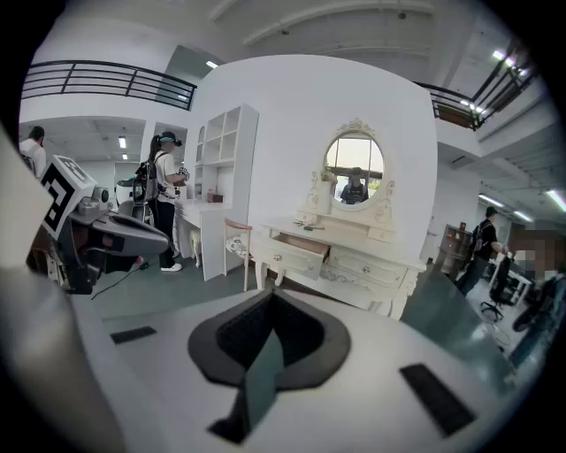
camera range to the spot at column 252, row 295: 0.1 meters
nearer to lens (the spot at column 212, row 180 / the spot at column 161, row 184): The spot at column 161, row 184
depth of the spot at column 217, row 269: 1.4 meters
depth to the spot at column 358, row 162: 0.9 meters
